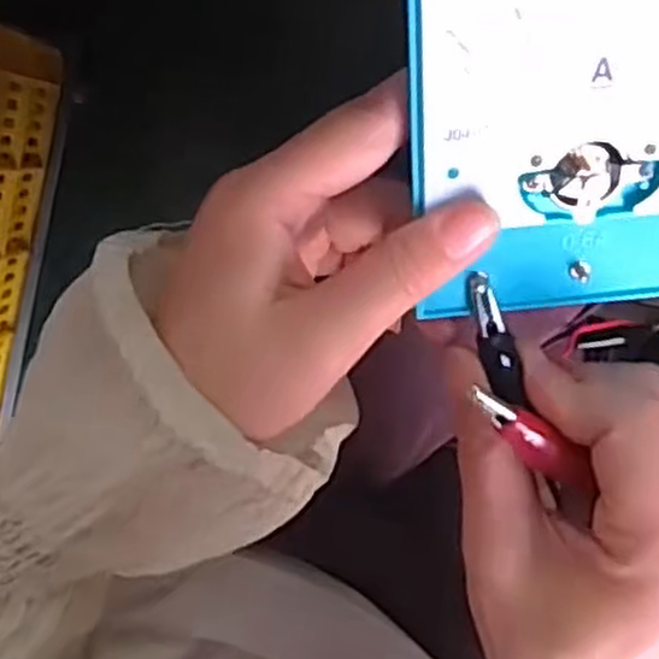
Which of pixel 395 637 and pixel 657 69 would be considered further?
pixel 395 637

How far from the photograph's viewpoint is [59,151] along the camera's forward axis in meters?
0.953

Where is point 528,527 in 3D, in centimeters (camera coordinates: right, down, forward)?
(5.8, 5.5, 26.8)

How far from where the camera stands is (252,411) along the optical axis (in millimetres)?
237

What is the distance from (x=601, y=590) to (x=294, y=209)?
5.21 inches

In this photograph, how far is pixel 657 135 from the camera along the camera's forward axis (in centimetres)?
23.2

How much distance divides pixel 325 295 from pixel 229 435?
0.046m

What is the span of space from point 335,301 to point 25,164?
765 millimetres

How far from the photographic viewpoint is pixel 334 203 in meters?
0.255

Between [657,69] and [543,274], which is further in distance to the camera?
[543,274]

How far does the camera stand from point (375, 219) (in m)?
0.260

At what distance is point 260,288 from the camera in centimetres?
23.4

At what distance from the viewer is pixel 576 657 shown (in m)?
0.258

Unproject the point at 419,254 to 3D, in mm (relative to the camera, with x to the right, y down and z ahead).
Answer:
(25, -22, 236)

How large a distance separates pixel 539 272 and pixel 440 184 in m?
0.045

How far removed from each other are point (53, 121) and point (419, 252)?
0.798 m

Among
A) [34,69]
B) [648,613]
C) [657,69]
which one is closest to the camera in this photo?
[657,69]

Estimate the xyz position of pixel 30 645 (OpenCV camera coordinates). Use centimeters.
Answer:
(-10.3, 10.5, 30.7)

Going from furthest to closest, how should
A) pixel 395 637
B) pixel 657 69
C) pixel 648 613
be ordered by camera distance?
pixel 395 637 → pixel 648 613 → pixel 657 69

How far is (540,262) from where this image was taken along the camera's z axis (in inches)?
10.08

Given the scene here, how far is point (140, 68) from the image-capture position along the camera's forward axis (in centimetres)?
100.5
